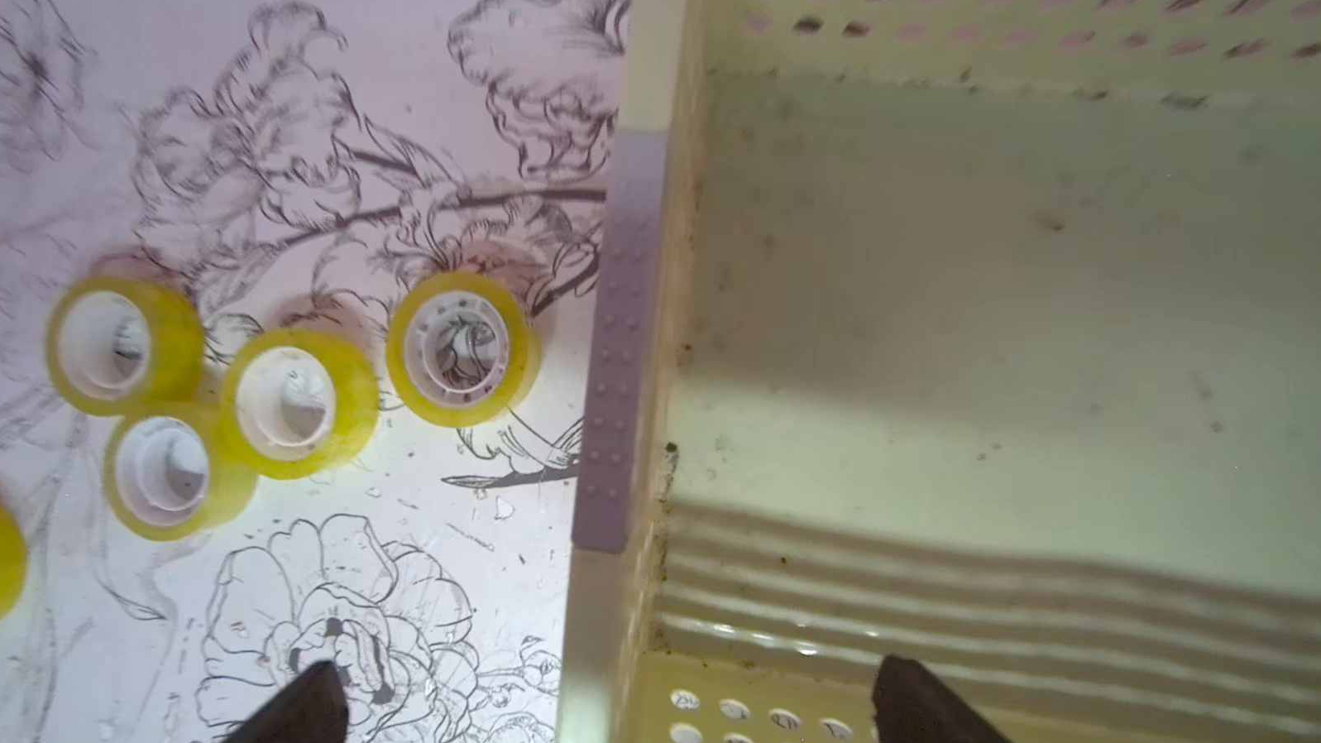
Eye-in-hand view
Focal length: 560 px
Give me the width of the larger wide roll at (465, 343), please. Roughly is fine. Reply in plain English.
I'd estimate 49 mm.
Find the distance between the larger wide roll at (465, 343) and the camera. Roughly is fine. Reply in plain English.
About 204 mm from the camera.
